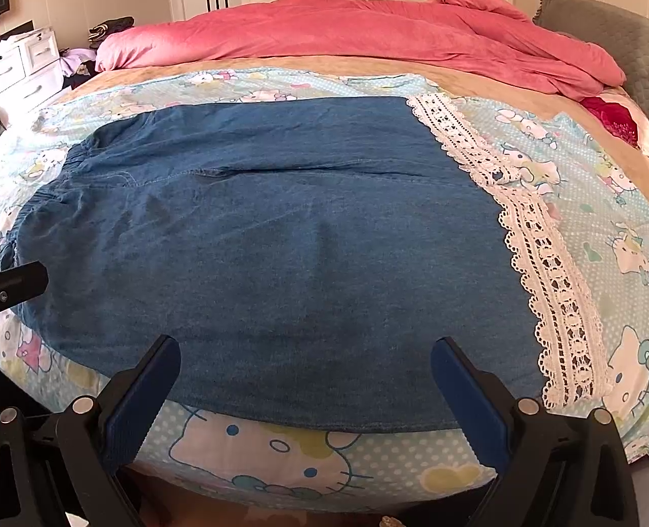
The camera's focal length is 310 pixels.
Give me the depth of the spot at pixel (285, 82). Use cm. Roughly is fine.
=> 46
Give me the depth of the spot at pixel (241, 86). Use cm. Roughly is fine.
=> 47
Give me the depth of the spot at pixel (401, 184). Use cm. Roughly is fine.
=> 25
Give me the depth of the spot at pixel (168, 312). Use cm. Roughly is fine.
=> 17
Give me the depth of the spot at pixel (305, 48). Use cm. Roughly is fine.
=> 63
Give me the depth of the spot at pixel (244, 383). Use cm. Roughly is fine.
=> 15
